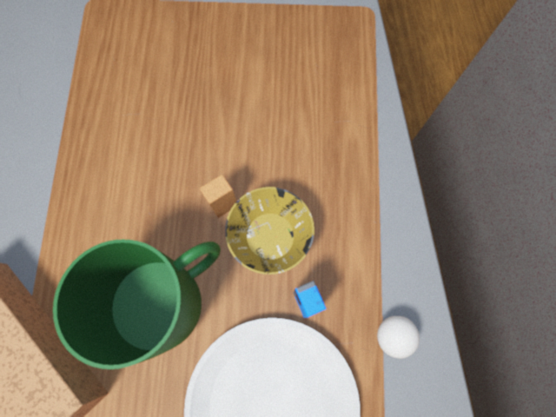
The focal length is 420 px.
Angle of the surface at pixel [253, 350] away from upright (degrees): 90
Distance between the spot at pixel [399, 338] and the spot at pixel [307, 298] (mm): 94
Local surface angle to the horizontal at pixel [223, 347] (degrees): 32
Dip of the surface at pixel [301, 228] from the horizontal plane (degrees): 63
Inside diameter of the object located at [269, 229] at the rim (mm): 82
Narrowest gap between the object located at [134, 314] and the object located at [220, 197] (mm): 37
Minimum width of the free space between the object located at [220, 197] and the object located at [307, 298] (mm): 108
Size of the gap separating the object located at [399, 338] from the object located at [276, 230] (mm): 97
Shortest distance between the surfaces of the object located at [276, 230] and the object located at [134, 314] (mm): 9
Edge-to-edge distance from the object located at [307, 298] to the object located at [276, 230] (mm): 19
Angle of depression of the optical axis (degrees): 75
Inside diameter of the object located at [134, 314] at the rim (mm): 91
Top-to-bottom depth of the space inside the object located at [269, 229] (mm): 34
